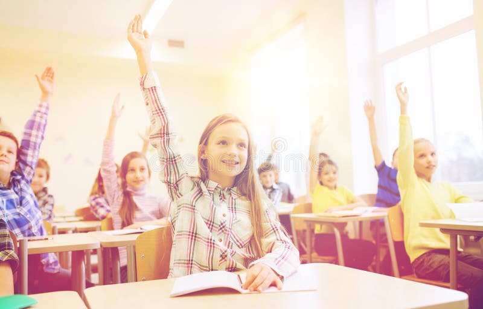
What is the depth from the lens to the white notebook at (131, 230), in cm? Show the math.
Edge pixels: (106, 234), (165, 226)
Physical span parallel to the image plane ≈ 31.7 cm
Span in the image = √((165 − 106)² + (234 − 226)²) = 60 px
Focal length ≈ 420 px
Depth = focal length × physical span / span in the image = 420 × 31.7 / 60 = 221.9 cm
